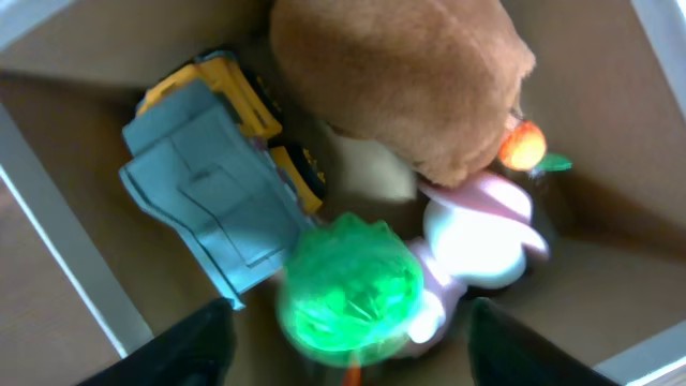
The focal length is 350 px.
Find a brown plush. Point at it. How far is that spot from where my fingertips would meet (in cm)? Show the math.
Where the fingertips would meet: pixel (342, 317), depth ≈ 9.5 cm
Brown plush: pixel (407, 76), depth ≈ 12.1 cm
Ahead = object depth − fingertip depth = 12.1 − 9.5 = 2.6 cm
Right of the fingertips ≈ 2.2 cm
Down from the fingertips ≈ -7.4 cm
Total distance = √(ahead² + right² + down²) = √(2.6² + 2.2² + (-7.4)²) = 8.1 cm
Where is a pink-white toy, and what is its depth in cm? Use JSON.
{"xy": [482, 236], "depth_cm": 15.4}
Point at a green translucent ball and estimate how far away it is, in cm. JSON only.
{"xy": [348, 284], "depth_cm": 11.5}
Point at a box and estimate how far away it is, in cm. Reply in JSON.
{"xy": [53, 236], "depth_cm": 10.4}
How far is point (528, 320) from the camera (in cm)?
14.9
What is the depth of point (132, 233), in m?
0.13
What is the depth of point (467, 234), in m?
0.15
